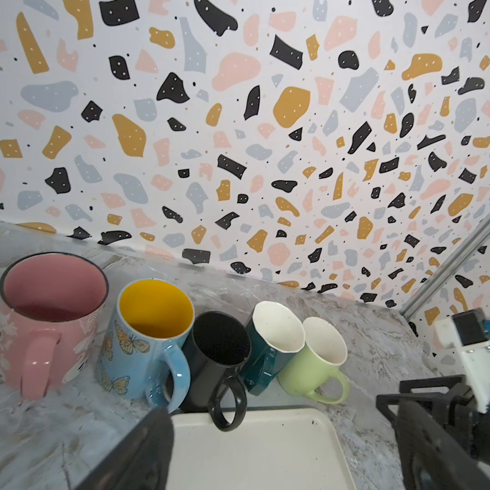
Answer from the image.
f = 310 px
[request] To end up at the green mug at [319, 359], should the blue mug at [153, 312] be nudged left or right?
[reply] Right
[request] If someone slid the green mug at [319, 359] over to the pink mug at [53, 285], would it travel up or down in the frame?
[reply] Up
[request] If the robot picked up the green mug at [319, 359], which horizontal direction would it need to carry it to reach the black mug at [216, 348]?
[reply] Left
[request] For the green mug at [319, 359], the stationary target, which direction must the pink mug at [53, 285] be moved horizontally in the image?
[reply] Right
